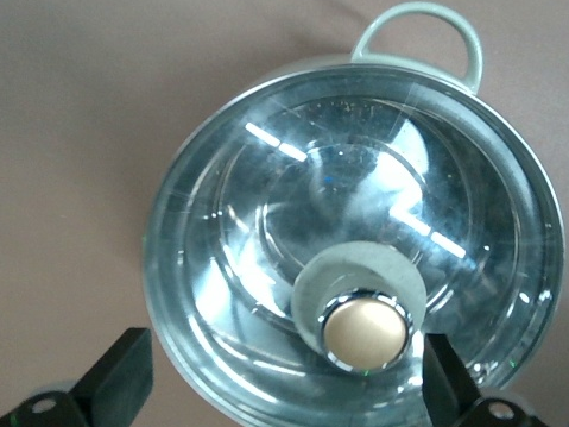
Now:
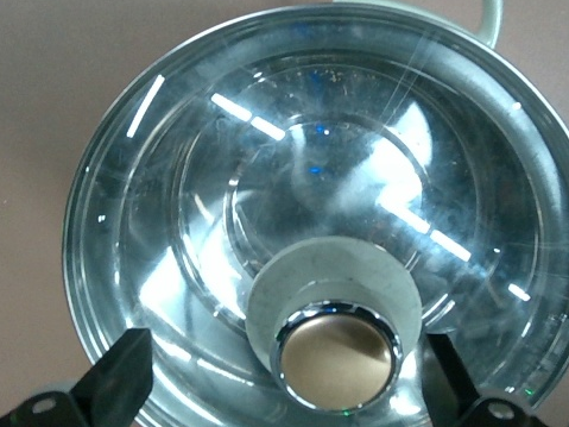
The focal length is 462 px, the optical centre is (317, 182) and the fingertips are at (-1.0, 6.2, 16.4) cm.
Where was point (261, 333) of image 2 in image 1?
[305, 317]
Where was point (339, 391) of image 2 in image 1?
[367, 355]
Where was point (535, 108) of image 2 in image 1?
[510, 138]
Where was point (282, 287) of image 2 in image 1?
[320, 280]
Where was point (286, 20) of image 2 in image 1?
[317, 76]
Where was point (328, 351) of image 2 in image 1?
[358, 326]
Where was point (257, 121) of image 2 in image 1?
[283, 147]
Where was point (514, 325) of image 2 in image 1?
[501, 307]
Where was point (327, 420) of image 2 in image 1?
[347, 391]
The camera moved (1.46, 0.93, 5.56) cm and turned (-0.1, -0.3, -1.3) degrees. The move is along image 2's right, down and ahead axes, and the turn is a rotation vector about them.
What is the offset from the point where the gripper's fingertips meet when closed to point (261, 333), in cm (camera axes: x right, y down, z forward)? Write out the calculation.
Same point in image 1: (305, 317)
Lens distortion: small
Corrected for the turn = (305, 317) rotated by (0.1, 0.3, 1.3) degrees = (304, 316)
Shift in x = 304 - 261 = 43 px
Pixels from centre = 304 - 317 = -13 px
Depth = (focal length * move right - pixels from centre * move ahead) / shift = (462 * 1.46 - (-13) * 5.56) / 43 = (674.52 - (-72.28)) / 43 = 746.8 / 43 = 17.4 cm
Right of the camera = (x - centre x) * depth / focal length = (261 - 317) * 17.4 / 462 = -2.1 cm
Down from the camera = (y - centre y) * depth / focal length = (333 - 182) * 17.4 / 462 = 5.7 cm
Offset = (right, down, depth) - fingertips = (-2.1, 5.7, 17.4) - (-1.0, 6.2, 16.4) = (-1.1, -0.5, 1.0) cm
Between the fingers? maybe
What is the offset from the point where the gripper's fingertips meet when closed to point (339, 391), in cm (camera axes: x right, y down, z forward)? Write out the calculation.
Same point in image 1: (367, 355)
Lens distortion: small
Corrected for the turn = (367, 355) rotated by (0.1, 0.3, 1.3) degrees = (365, 355)
Shift in y = 355 - 391 = -36 px
Pixels from centre = 355 - 182 = 173 px
Depth = (focal length * move down - pixels from centre * move ahead) / shift = (462 * 0.93 - 173 * 5.56) / (-36) = (429.66 - 961.88) / (-36) = -532.22 / (-36) = 14.8 cm
Right of the camera = (x - centre x) * depth / focal length = (339 - 317) * 14.8 / 462 = 0.7 cm
Down from the camera = (y - centre y) * depth / focal length = (391 - 182) * 14.8 / 462 = 6.7 cm
Offset = (right, down, depth) - fingertips = (0.7, 6.7, 14.8) - (-1.0, 6.2, 16.4) = (1.7, 0.5, -1.6) cm
Between the fingers? yes
